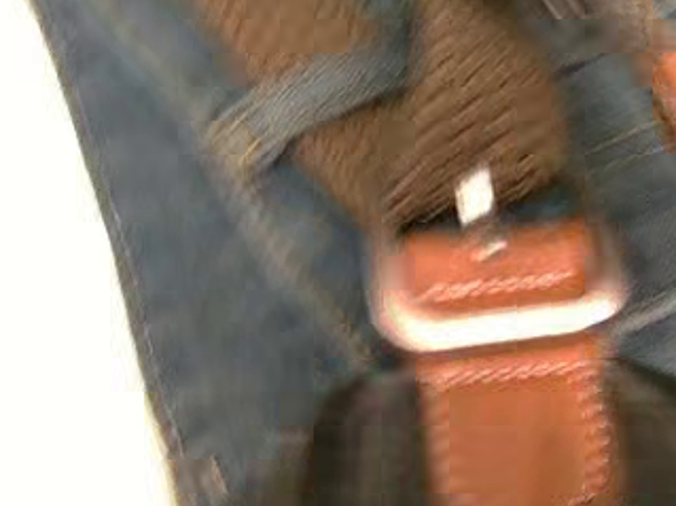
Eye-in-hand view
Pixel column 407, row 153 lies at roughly 12 centimeters from the camera.
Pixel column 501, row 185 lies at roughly 11 centimeters from the camera.
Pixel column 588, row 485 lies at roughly 10 centimeters from the camera.
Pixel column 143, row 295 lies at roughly 18 centimeters from the camera.
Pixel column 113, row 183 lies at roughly 19 centimeters from the camera.
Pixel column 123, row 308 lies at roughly 18 centimeters from the camera.
